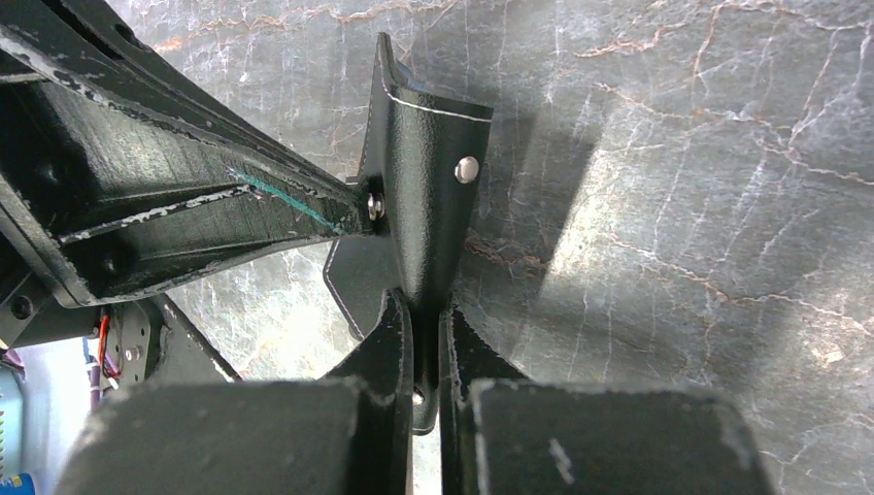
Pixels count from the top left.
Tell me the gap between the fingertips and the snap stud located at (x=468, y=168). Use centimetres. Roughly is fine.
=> Around 5 centimeters
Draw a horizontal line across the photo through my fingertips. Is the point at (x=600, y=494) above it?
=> No
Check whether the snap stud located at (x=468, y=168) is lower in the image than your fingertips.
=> No
